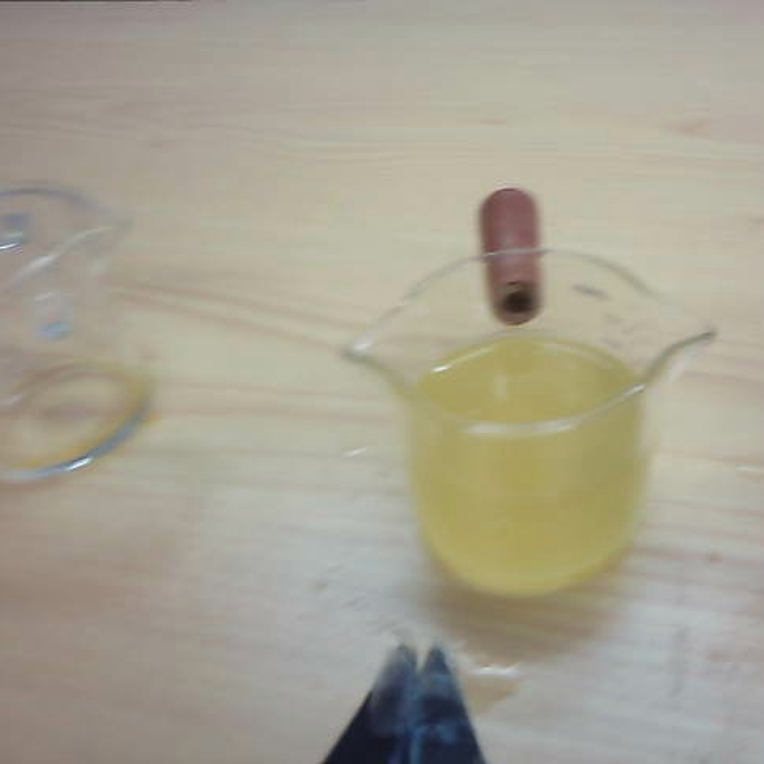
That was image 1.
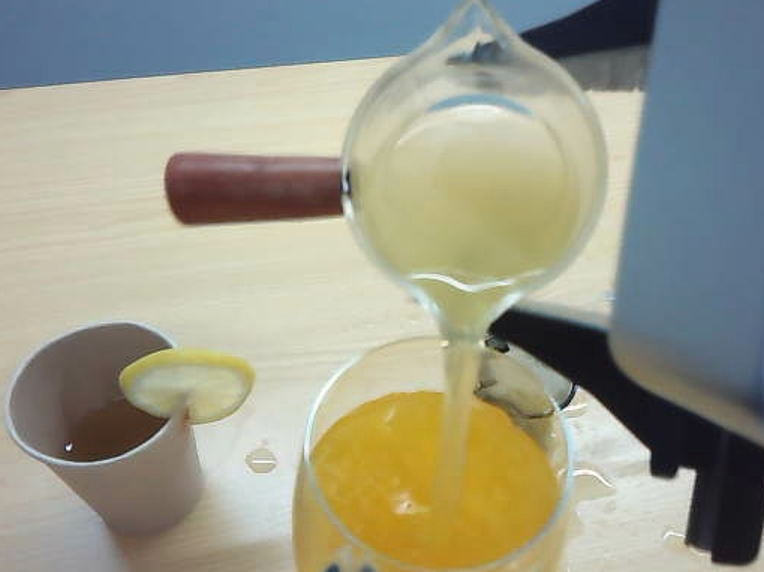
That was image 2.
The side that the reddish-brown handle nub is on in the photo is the left.
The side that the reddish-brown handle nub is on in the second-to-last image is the right.
